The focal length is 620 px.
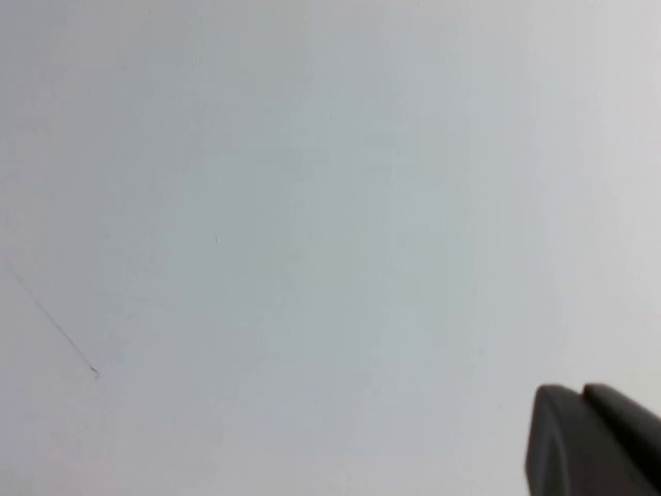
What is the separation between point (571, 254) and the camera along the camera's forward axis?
1.388ft

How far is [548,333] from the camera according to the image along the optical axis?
426 mm

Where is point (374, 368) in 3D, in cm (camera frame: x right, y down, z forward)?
(3.3, 7.0, 41.9)

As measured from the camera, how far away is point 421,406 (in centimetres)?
42.3

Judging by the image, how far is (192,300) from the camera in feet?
1.34

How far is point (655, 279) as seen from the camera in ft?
1.40

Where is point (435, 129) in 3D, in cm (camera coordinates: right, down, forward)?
(7.3, -8.9, 41.1)

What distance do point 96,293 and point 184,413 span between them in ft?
0.32

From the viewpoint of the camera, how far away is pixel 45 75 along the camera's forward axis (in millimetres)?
393

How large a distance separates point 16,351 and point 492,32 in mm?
373

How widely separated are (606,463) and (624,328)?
0.38 metres

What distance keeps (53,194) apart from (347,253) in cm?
19.3

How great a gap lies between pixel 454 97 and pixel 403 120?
0.04 meters

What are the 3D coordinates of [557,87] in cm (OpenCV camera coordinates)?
(15.3, -11.7, 41.3)

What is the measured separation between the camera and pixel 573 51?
0.41 m

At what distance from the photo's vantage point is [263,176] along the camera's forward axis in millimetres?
407

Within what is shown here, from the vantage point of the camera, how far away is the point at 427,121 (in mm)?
410

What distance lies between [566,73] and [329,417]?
27.8 cm

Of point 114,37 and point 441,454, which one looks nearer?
point 114,37
